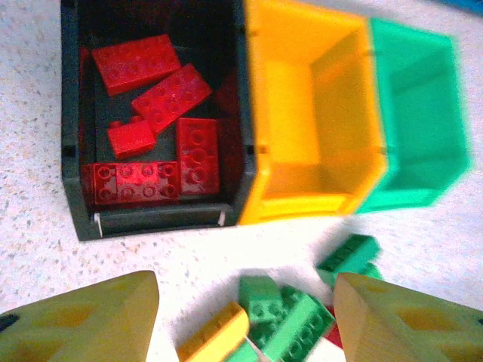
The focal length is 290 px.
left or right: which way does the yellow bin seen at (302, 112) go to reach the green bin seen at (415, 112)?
Right.

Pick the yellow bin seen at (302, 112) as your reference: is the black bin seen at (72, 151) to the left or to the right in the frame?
Left.

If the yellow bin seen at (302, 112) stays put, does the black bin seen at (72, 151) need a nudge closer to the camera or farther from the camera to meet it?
Farther.

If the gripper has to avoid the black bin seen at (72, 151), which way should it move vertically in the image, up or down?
Down.

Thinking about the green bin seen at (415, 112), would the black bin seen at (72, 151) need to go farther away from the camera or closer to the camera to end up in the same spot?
Farther.

